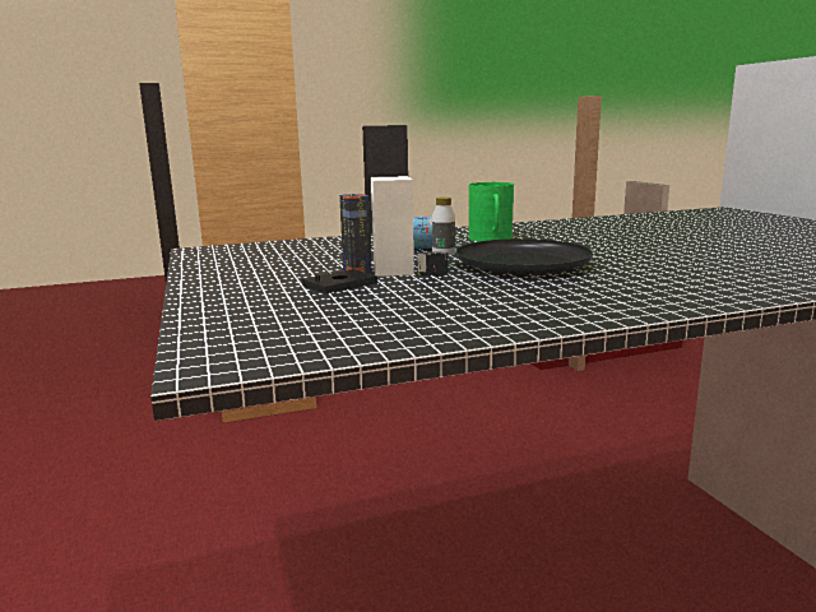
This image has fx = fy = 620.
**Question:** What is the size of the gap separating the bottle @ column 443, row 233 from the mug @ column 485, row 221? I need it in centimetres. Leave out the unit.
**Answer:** 12

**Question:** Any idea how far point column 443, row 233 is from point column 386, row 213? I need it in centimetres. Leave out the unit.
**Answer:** 20

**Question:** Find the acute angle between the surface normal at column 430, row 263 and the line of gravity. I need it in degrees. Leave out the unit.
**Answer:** 90

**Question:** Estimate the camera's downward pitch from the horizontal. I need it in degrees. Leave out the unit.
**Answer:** 16

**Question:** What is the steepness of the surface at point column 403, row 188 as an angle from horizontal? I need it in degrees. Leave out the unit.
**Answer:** 90

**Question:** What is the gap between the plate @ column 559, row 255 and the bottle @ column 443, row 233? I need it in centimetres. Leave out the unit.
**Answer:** 3

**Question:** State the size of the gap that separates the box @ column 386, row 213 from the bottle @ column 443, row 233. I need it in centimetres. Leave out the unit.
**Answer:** 12

